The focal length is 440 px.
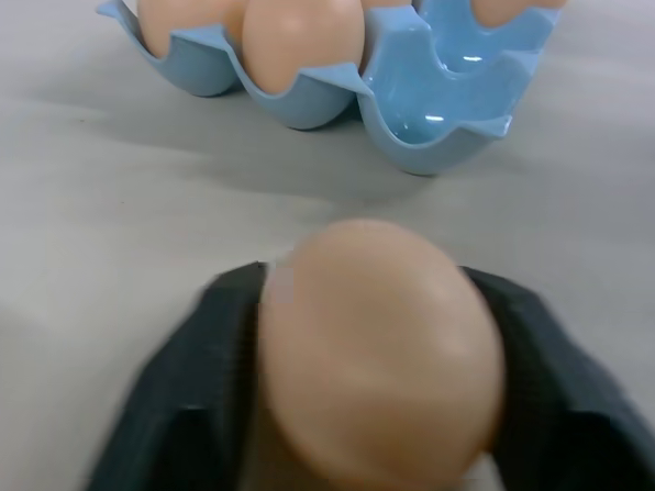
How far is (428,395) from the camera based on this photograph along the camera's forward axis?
6.1 cm

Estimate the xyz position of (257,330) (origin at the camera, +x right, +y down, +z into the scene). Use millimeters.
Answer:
(-12, 15, 77)

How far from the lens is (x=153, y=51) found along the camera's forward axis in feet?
0.492

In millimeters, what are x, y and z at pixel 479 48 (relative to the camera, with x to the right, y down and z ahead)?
(62, -81, 177)

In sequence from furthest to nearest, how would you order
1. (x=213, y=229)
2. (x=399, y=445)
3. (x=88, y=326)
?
(x=213, y=229), (x=88, y=326), (x=399, y=445)

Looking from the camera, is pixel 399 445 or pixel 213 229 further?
pixel 213 229

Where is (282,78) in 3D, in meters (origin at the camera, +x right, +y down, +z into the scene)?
(-0.014, -0.053, 0.137)

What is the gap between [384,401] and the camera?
61 mm

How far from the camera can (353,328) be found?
0.066 m

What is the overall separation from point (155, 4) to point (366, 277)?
12.5 cm

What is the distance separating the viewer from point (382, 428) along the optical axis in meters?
0.061

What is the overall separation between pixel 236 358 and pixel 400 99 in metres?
0.113

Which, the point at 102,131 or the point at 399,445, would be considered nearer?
the point at 399,445

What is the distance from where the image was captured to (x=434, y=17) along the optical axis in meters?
0.173

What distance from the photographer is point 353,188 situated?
0.457ft

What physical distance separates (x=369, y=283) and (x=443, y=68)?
11.2 cm

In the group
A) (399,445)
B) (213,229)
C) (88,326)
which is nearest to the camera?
(399,445)

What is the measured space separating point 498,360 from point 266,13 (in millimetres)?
120

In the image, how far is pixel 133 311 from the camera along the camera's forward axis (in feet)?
0.321

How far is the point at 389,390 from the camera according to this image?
0.062m

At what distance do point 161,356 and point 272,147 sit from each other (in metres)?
0.101

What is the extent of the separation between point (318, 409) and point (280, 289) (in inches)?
0.84

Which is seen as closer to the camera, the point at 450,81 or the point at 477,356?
the point at 477,356
